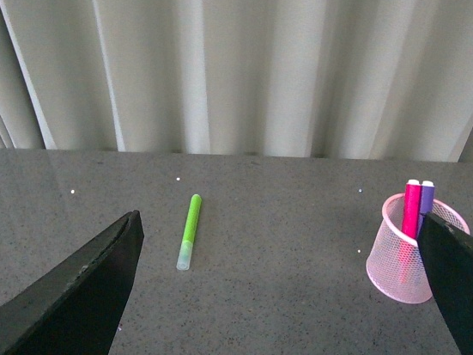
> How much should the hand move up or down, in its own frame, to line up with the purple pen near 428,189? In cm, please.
down 13.4 cm
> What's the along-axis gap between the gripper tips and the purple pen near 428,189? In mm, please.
approximately 201 mm
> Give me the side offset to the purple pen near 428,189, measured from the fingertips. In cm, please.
right 17.6 cm
